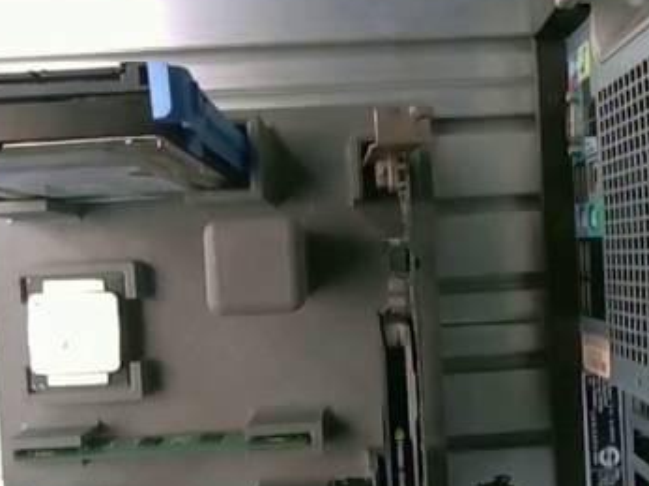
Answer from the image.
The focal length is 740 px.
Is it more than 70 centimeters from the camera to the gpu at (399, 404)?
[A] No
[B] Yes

[A]

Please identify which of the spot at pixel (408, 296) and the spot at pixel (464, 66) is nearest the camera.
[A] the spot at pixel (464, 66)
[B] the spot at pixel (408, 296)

[B]

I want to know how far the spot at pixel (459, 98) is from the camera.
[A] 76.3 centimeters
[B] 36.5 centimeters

[B]

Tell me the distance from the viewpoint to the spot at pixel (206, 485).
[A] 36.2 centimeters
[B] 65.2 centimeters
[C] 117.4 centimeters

[A]

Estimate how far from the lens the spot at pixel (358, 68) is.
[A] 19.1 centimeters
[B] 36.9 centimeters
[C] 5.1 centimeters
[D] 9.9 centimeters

[B]

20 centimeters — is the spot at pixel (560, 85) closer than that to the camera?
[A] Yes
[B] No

[B]

